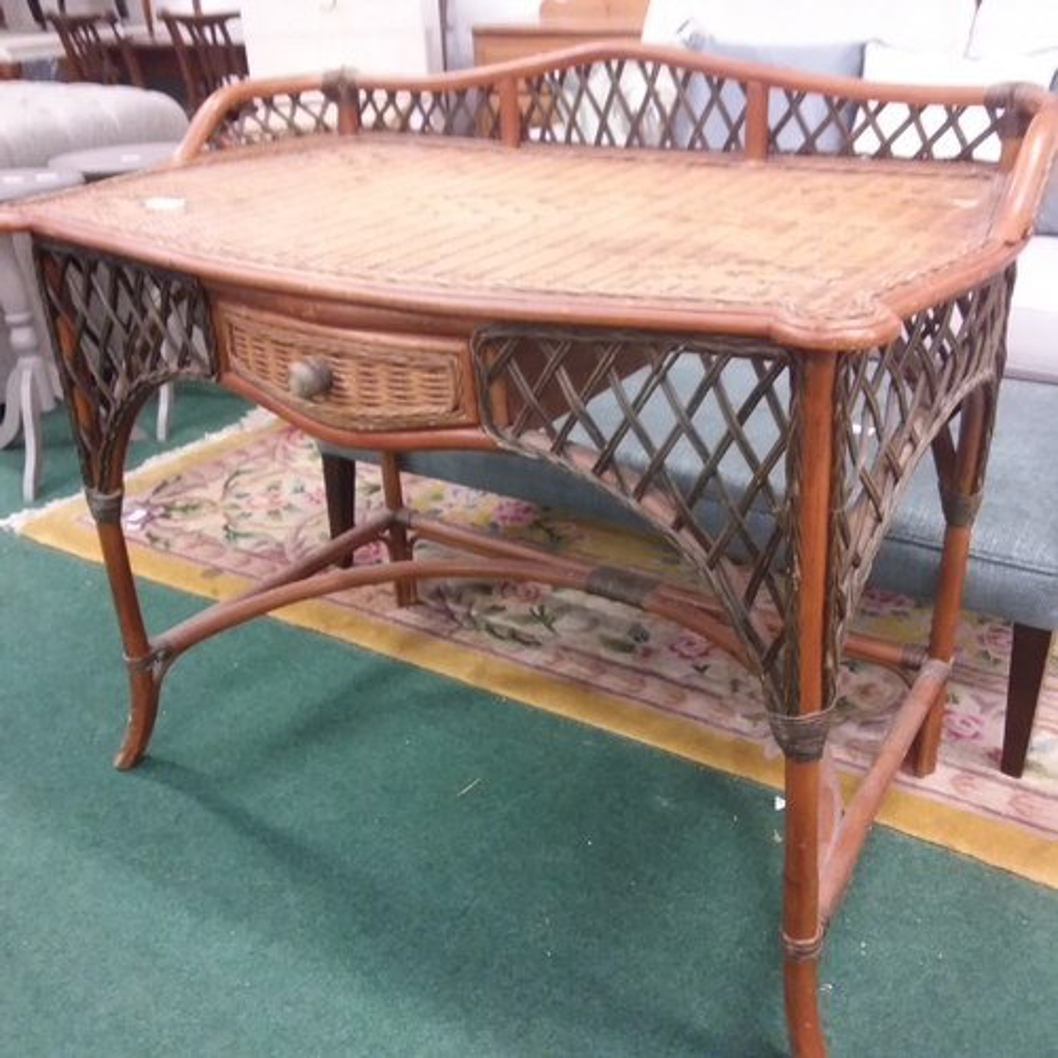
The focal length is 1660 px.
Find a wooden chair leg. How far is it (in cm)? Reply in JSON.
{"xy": [1023, 692], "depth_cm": 217.7}
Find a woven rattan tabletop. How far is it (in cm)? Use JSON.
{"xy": [544, 227], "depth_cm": 187.9}
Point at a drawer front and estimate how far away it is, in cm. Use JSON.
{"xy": [354, 371], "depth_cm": 179.2}
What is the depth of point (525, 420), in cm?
174.7
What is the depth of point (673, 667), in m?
2.519
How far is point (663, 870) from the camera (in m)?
2.135
